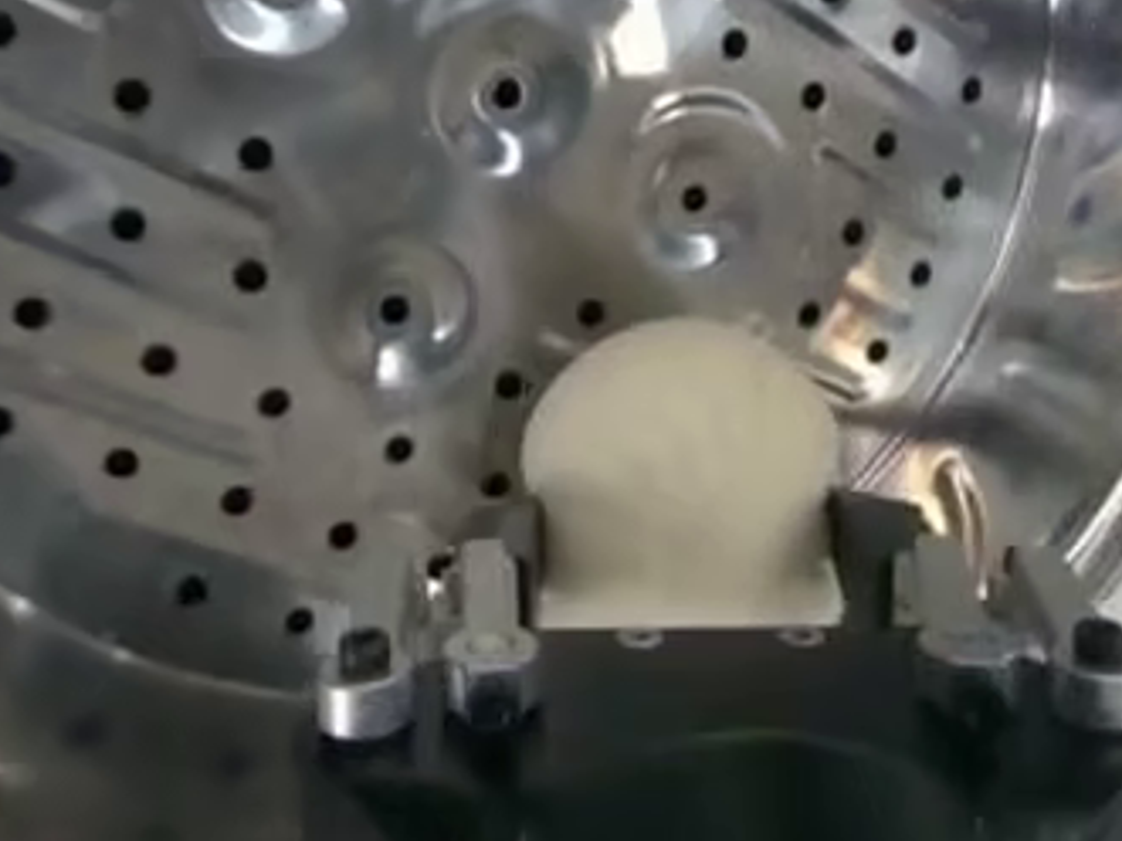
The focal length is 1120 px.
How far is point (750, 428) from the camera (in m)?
0.236
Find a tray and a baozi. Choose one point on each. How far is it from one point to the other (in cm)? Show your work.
Tray: pixel (232, 66), depth ≈ 21.3 cm
Baozi: pixel (676, 479), depth ≈ 23.4 cm
Difference across the image ≈ 11.9 cm
Depth difference = 23.4 - 21.3 = 2.1 cm
Distance = √(difference across the image² + depth difference²) = √(11.9² + 2.1²) = 12.1 cm
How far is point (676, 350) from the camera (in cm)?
24.0
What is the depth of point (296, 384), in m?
0.235
